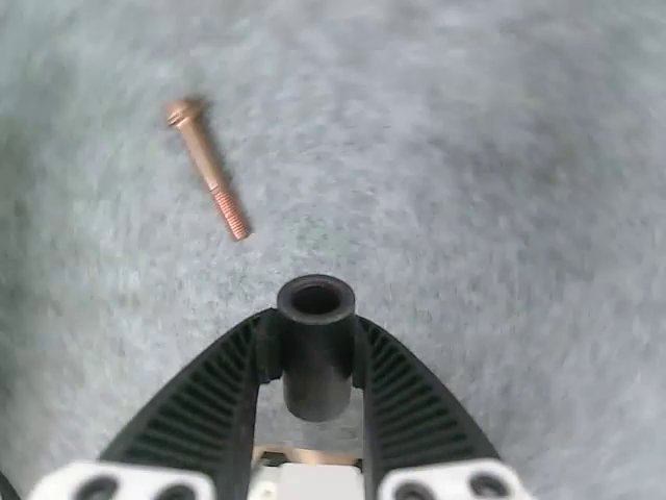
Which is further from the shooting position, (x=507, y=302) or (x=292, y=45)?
(x=507, y=302)

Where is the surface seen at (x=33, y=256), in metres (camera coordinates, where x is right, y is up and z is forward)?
(-0.166, -0.003, 0.253)

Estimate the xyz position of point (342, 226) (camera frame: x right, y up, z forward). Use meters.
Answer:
(0.000, 0.013, 0.254)

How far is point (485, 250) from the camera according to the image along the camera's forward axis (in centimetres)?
25.7

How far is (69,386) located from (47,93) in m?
0.16

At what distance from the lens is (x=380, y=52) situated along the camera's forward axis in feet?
0.79

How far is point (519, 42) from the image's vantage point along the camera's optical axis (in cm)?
24.1

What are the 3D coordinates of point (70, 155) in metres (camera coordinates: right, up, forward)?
(-0.142, 0.049, 0.246)

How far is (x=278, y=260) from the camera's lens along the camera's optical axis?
256 millimetres

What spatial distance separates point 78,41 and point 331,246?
0.17m

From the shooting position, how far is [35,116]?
0.24m

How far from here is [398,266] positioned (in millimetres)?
258

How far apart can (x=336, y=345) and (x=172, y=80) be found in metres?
0.19

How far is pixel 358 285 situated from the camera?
0.26m

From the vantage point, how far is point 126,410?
266 mm

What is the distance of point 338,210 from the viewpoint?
0.25 metres

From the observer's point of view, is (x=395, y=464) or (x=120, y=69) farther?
(x=120, y=69)

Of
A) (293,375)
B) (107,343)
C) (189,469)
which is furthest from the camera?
(107,343)

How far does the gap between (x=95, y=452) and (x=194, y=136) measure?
0.612 feet

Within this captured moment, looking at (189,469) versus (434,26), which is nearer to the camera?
(189,469)

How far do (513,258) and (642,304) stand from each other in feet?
0.26

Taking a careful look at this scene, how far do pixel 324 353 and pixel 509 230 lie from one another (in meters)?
0.17

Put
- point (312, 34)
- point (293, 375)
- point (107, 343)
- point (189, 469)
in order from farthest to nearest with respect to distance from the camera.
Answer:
point (107, 343) > point (312, 34) > point (293, 375) > point (189, 469)
